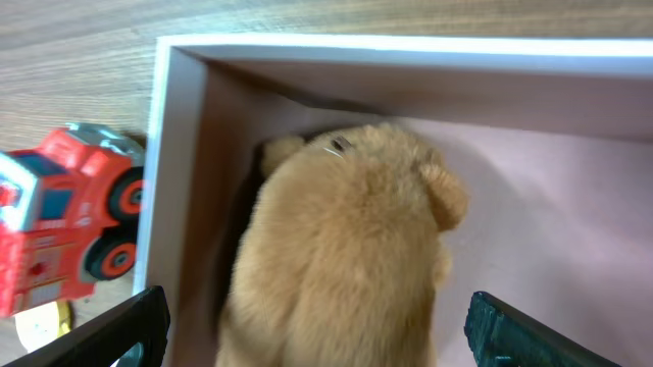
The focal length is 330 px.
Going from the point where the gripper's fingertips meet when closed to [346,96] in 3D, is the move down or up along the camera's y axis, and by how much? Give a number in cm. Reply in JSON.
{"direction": "up", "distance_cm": 6.8}

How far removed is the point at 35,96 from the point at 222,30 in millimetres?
173

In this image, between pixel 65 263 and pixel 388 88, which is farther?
pixel 65 263

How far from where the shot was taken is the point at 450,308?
150 millimetres

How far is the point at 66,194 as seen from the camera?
16.2 cm

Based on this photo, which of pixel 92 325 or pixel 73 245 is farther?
pixel 73 245

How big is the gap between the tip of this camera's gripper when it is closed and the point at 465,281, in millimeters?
83

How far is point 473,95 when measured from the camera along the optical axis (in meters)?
0.102

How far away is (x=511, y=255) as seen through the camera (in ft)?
0.463

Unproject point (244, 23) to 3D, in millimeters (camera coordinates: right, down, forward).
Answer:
(-45, -89, 185)

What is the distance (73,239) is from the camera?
172 millimetres

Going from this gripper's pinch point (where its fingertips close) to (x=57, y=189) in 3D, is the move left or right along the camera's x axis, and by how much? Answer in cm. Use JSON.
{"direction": "left", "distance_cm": 12.8}

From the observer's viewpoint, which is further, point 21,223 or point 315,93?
point 21,223

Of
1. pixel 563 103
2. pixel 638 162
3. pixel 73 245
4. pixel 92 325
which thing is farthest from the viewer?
pixel 73 245

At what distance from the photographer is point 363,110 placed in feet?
0.493

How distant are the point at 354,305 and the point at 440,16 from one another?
0.433ft

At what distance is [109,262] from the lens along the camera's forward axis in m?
0.192

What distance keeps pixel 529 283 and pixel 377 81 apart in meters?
0.109

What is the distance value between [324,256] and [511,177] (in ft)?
0.311

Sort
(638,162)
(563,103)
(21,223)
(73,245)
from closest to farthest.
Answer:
(563,103), (638,162), (21,223), (73,245)

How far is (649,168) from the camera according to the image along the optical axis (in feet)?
0.407

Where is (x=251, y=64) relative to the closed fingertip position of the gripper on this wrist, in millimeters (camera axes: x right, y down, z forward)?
(-22, -72, 9)

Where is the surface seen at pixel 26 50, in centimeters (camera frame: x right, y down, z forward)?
(-22.8, -10.1, 25.2)

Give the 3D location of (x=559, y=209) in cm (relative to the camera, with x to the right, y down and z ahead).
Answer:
(9.7, 1.1, 13.5)

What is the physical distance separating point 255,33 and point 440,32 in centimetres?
9.8

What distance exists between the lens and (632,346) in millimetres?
127

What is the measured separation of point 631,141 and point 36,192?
252 millimetres
